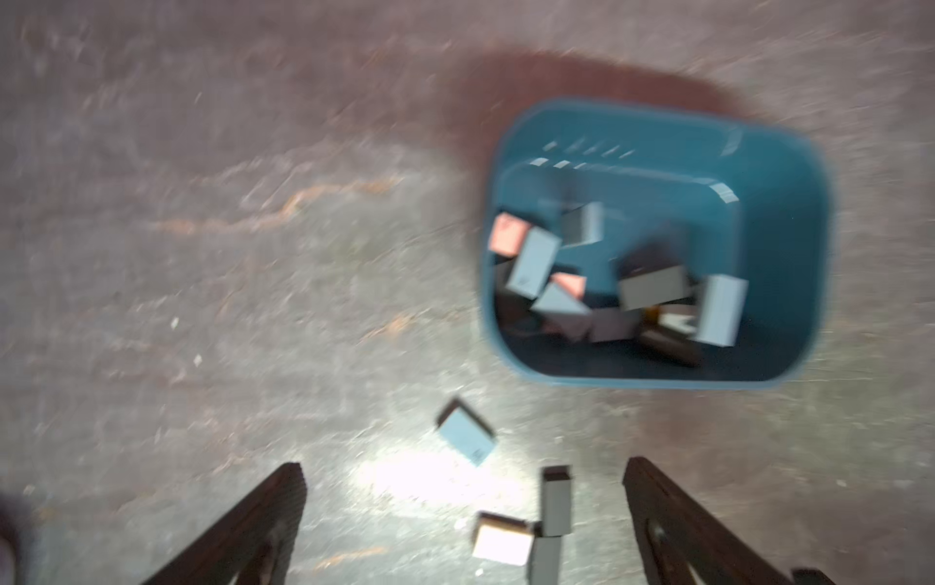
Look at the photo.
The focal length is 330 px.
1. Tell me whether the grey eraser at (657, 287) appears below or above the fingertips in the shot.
above
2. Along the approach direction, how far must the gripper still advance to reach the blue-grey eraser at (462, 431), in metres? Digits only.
0.120
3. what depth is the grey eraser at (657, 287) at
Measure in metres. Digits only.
0.249
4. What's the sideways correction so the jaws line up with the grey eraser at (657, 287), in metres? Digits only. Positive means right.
0.147
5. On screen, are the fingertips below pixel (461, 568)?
no
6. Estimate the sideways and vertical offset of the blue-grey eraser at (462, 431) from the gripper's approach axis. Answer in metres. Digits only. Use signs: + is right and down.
(-0.001, 0.120)
